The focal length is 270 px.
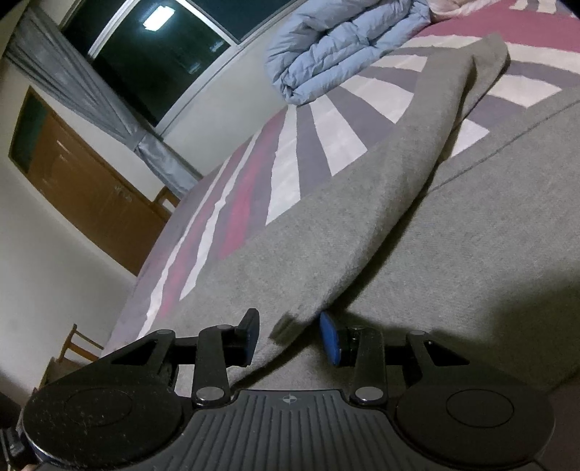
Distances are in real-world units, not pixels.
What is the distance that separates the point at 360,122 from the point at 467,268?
0.982 ft

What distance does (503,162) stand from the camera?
0.139 metres

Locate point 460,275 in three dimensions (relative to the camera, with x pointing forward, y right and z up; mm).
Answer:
(130, 97, -13)

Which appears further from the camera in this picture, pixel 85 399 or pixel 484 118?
pixel 484 118

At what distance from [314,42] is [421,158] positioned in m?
0.686

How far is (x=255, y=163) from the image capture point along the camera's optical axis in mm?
633

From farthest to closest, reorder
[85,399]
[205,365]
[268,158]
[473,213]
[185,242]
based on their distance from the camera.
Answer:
[185,242], [268,158], [473,213], [205,365], [85,399]

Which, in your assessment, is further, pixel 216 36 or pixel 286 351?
pixel 216 36

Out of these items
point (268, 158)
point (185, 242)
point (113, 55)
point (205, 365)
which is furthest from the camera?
point (113, 55)

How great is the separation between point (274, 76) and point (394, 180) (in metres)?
0.688

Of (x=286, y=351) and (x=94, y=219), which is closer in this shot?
(x=286, y=351)

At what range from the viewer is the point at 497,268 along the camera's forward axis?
4.45 inches

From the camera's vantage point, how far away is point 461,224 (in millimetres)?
147

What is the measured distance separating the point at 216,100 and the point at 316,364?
1.729 meters

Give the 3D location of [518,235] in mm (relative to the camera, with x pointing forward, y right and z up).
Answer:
(111, 129, 9)

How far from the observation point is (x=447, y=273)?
5.39 inches

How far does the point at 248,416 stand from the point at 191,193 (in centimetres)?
137.4

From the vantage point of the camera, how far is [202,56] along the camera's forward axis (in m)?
1.335

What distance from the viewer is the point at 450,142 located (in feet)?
0.634

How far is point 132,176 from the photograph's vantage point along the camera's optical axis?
1734mm

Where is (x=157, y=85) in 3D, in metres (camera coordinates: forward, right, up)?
(1.433, -0.891, 1.136)

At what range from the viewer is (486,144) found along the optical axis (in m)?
0.158

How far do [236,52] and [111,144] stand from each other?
1097 millimetres
